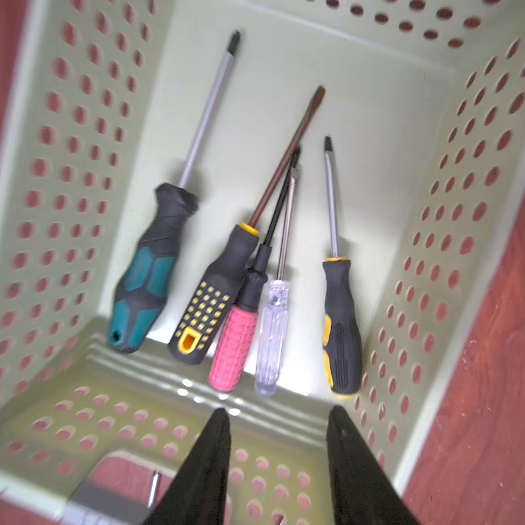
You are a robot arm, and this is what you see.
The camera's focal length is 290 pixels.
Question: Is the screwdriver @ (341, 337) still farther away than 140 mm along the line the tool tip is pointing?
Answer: No.

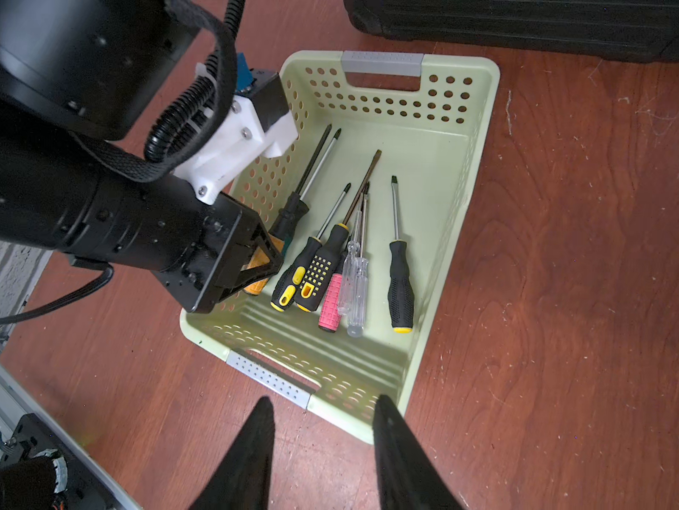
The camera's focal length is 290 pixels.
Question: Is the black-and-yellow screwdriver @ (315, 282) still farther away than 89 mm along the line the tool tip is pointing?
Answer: Yes.

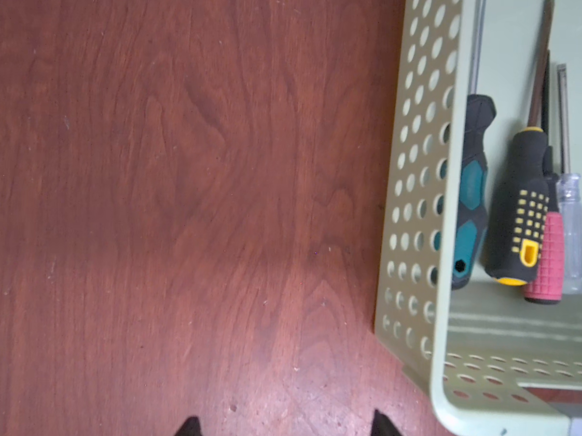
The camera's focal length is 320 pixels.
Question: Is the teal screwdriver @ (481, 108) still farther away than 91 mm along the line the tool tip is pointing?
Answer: Yes.

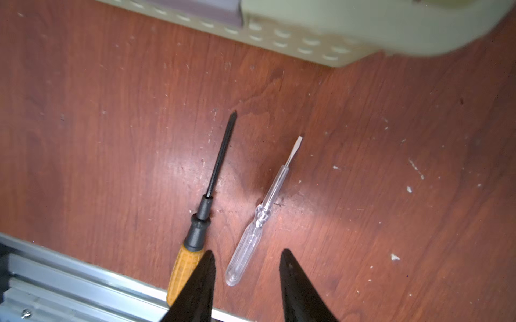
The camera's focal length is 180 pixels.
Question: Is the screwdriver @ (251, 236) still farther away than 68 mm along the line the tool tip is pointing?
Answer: No.

